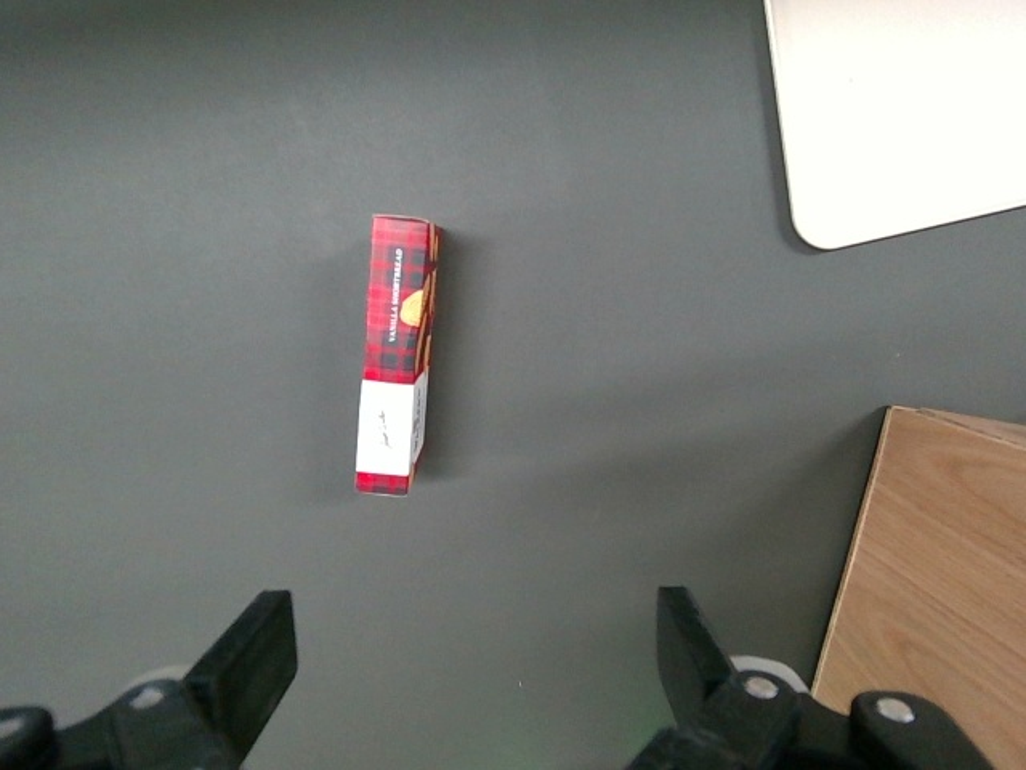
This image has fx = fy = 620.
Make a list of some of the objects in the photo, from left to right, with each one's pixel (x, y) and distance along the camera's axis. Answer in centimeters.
- red plaid box: [401, 292], 45.6 cm
- white board: [896, 116], 53.0 cm

